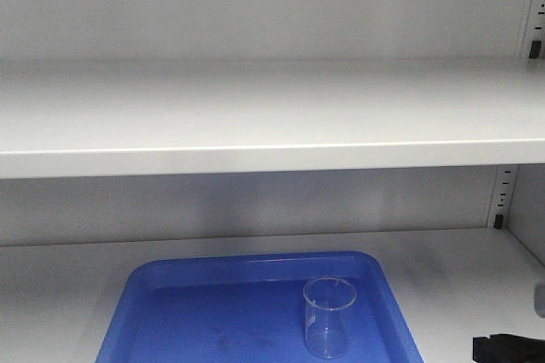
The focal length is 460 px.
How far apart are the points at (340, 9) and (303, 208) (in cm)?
30.4
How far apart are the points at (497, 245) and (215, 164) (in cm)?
57.0
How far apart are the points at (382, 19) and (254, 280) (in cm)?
40.3
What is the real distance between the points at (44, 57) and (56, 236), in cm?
27.8
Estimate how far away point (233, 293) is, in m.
0.612
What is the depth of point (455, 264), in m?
0.687
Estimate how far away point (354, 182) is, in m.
0.739
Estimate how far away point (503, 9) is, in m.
0.647
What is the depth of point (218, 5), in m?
0.616
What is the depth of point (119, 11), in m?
0.608
